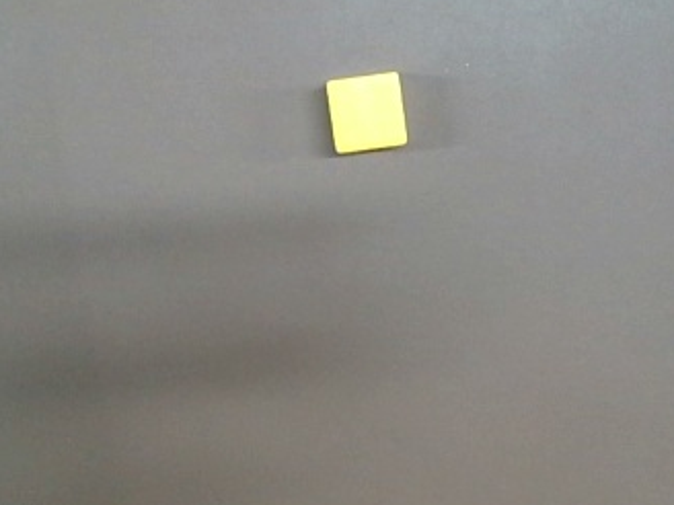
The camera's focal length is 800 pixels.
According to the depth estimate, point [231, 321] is 627mm from the camera.
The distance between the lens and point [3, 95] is 600mm.
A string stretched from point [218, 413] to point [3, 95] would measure 291mm.
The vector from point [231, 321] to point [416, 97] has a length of 223mm.
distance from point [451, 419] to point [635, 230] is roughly 208mm
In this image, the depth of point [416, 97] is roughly 586mm.
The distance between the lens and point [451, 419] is 635mm.
